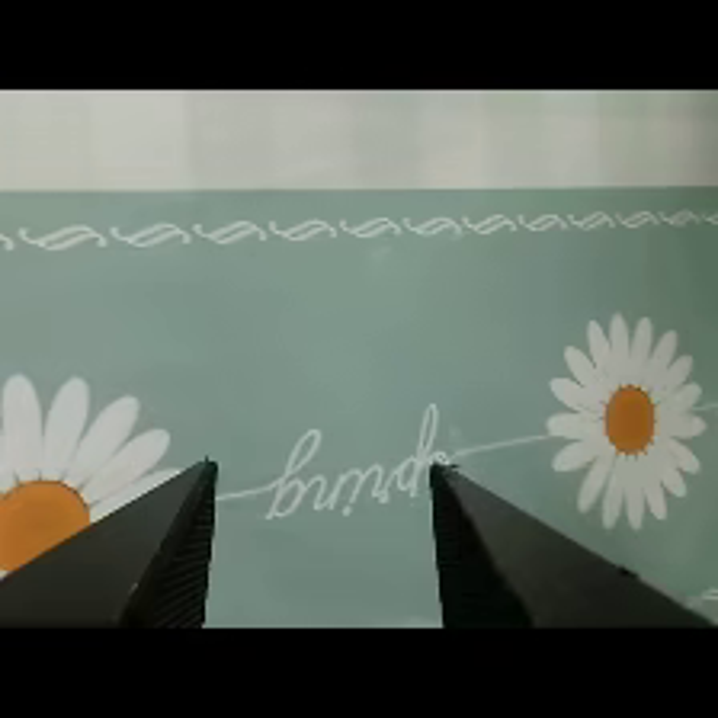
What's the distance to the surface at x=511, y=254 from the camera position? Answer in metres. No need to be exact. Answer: 0.40 metres
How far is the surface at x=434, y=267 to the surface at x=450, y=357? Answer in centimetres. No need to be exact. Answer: 4 centimetres
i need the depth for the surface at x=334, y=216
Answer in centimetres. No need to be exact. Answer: 35 centimetres
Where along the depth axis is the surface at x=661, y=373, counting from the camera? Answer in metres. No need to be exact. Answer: 0.45 metres
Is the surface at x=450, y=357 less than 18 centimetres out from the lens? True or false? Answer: false
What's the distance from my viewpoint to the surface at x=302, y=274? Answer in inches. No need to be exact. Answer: 14 inches
